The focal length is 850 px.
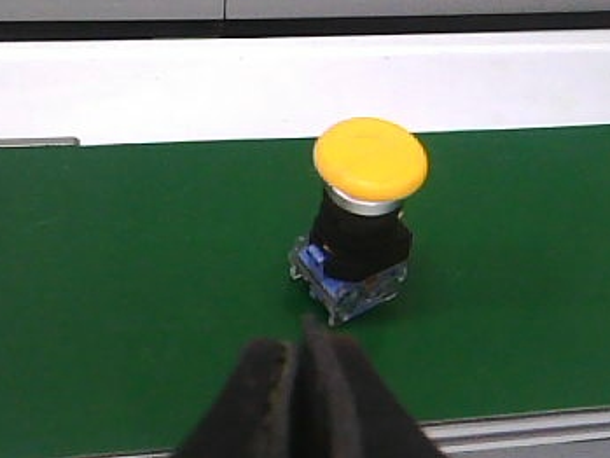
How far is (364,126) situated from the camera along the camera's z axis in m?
0.293

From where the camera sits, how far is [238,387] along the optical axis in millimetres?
101

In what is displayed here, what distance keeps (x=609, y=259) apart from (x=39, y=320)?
0.753 ft

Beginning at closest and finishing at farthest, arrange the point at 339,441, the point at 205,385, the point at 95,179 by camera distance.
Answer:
the point at 339,441 → the point at 205,385 → the point at 95,179

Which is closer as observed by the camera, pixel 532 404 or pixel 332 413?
pixel 332 413

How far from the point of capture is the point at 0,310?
317 mm

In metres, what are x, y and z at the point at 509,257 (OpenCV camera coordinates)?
(0.085, 0.012, 0.357)

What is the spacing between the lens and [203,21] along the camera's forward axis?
1.817 feet

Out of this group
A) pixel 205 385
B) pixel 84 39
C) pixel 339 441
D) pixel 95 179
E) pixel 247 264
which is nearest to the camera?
pixel 339 441

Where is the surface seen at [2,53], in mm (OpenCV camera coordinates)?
(-184, -107, 518)

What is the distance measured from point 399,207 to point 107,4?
308 millimetres

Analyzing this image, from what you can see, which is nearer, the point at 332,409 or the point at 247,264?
the point at 332,409

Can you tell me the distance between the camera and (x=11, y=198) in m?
0.352

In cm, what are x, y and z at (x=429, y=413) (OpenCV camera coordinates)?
(4.4, 6.5, 30.6)

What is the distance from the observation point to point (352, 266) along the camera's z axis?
0.307 meters

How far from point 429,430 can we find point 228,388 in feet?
0.718

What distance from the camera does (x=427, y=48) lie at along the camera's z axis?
56.5 centimetres

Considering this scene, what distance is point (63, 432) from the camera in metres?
0.287

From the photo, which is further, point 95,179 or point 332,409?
point 95,179

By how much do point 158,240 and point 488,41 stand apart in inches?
12.70

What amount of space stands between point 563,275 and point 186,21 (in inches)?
12.21

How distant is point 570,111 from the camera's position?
1.753 ft

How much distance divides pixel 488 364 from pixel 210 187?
0.136 metres
